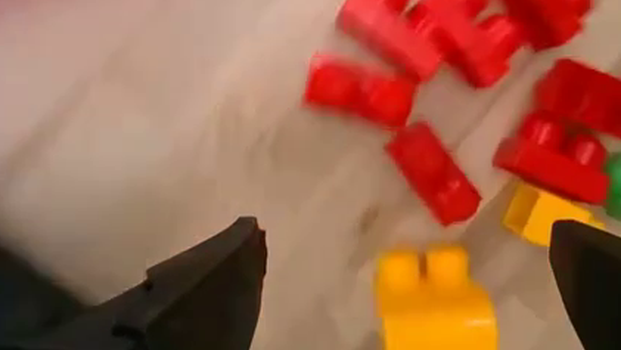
Distance from the spot at (571,151) to the smaller yellow block near (536,208)? [centimetres] -> Straight line: 4.2 cm.
Find the depth of the smaller yellow block near (536,208). [centimetres] -> Somewhere near 27.8 cm.
I want to know how far the spot at (272,3) is from the camera. [centimetres] -> About 28.8 cm.
